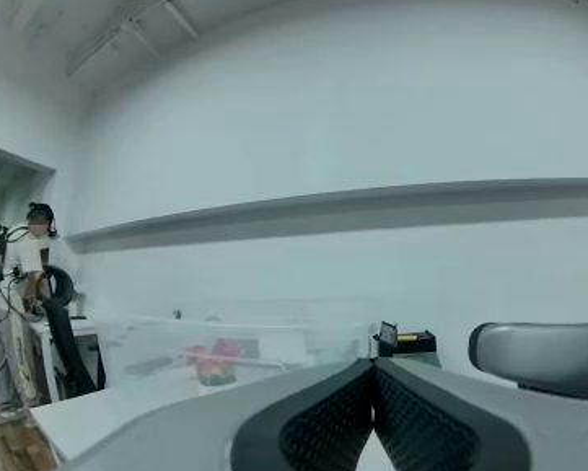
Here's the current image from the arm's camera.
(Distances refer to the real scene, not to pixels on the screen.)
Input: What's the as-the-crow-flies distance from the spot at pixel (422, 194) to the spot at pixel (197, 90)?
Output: ~168.6 cm
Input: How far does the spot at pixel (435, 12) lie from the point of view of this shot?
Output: ~103.2 cm
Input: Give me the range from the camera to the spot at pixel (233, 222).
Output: ~149.5 cm
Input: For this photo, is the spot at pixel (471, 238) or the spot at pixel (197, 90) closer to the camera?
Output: the spot at pixel (471, 238)
